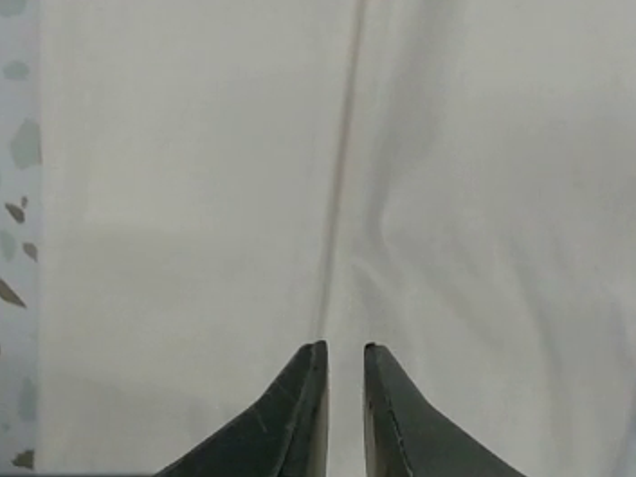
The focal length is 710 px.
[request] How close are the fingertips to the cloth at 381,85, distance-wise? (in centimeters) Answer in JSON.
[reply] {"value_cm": 13.2}
